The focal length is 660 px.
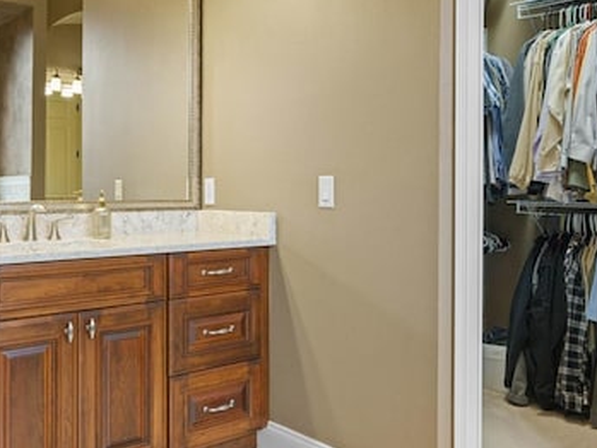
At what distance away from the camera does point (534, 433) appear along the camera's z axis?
3.08m

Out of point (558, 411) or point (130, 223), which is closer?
point (130, 223)

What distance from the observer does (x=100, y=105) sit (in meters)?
2.74

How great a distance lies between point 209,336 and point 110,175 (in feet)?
2.67

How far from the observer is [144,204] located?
2.87 meters

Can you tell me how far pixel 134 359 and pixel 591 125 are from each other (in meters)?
2.12

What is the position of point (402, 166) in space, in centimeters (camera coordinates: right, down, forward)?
(34, -19, 221)

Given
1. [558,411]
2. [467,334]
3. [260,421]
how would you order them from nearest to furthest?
[467,334] → [260,421] → [558,411]

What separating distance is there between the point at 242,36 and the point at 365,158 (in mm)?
881

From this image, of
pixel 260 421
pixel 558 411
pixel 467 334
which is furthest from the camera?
pixel 558 411

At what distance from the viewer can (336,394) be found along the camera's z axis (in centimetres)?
250

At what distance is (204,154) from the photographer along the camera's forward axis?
3.00 metres

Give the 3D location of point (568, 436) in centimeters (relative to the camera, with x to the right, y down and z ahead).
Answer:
(118, 93, 305)

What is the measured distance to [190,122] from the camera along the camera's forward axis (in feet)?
9.79

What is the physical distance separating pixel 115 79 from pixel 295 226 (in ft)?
3.33

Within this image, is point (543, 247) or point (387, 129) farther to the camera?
point (543, 247)

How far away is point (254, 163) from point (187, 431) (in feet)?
3.58

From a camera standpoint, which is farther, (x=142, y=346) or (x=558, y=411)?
(x=558, y=411)

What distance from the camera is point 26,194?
100 inches

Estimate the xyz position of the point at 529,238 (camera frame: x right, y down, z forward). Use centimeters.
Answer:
(127, 7, 375)

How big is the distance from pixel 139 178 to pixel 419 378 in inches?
57.1

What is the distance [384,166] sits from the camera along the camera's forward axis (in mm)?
2275

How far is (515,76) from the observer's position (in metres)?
3.27
